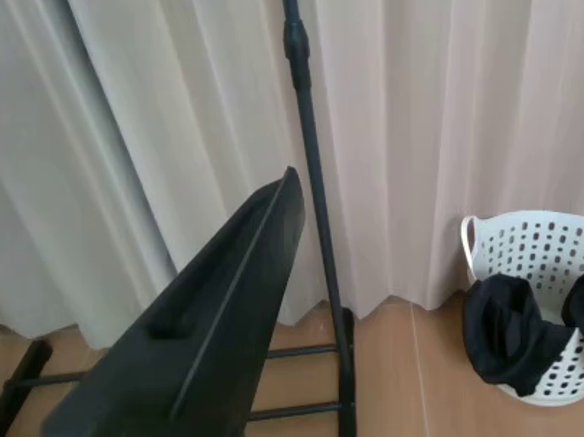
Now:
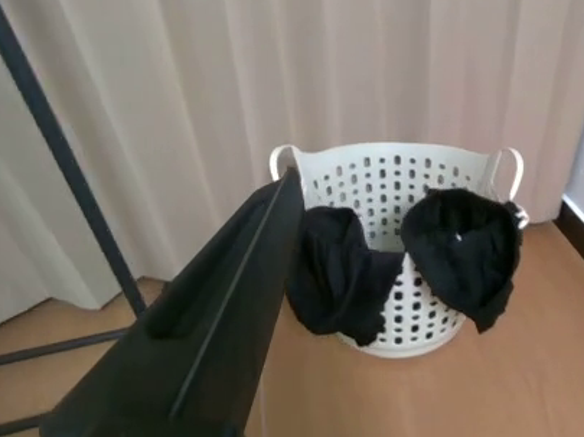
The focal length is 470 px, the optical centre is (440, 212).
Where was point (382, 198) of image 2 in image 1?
[532, 256]
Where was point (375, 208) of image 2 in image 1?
[523, 264]
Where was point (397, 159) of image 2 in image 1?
[551, 225]
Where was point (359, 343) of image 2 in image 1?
[519, 394]
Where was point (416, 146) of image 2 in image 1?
[570, 216]
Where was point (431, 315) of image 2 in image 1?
[581, 376]
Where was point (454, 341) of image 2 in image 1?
out of view
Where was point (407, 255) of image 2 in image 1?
[577, 330]
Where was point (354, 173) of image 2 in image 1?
[512, 235]
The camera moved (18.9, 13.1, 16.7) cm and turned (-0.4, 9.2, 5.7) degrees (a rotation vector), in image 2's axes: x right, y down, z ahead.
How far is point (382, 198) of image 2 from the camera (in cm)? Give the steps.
Match in image 1: (532, 256)
Lens distortion: small
Without the rotation = (532, 256) rotated by (0.4, -9.2, -5.7) degrees = (459, 246)
Parallax in x = 459 - 382 = 77 px
Pixels from centre = 459 - 440 = 19 px
Depth = (focal length * move right - pixels from centre * move ahead) / parallax = (470 * 18.9 - 19 * 16.7) / 77 = (8883 - 317.3) / 77 = 8565.7 / 77 = 111.2 cm
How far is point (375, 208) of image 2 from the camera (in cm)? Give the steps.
Match in image 1: (523, 264)
Lens distortion: small
Without the rotation = (523, 264) rotated by (0.4, -9.2, -5.7) degrees = (451, 255)
Parallax in x = 451 - 375 = 76 px
Pixels from centre = 451 - 440 = 11 px
Depth = (focal length * move right - pixels from centre * move ahead) / parallax = (470 * 18.9 - 11 * 16.7) / 76 = (8883 - 183.7) / 76 = 8699.3 / 76 = 114.5 cm
